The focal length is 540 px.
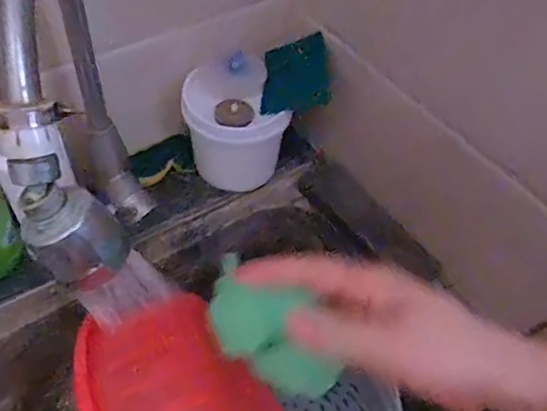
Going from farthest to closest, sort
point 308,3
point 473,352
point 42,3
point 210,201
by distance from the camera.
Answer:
point 210,201 > point 308,3 > point 42,3 > point 473,352

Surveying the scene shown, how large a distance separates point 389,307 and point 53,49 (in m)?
0.448

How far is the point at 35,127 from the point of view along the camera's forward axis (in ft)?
0.919

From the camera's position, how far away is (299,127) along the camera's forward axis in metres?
0.702

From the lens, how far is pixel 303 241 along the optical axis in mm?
744

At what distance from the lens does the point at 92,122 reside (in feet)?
1.881

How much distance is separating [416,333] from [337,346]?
38 mm

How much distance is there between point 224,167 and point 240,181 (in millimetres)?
29

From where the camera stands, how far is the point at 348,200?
0.707m

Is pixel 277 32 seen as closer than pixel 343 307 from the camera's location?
No

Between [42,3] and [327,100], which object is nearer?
[42,3]

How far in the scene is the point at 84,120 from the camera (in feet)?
1.861

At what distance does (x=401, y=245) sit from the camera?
681mm

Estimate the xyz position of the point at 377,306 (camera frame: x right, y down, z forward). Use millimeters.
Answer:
(51, 50, 266)

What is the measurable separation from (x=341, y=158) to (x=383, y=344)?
450mm

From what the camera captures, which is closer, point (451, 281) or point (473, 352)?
point (473, 352)

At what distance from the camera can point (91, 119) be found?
1.878 ft

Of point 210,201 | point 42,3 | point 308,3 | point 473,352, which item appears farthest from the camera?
point 210,201

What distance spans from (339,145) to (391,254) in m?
0.156

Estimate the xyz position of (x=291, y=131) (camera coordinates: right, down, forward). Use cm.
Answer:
(2.4, -9.7, 70.7)

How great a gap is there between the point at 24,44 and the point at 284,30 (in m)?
0.426

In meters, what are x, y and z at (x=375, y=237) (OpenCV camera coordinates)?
(0.133, 0.042, 0.700)
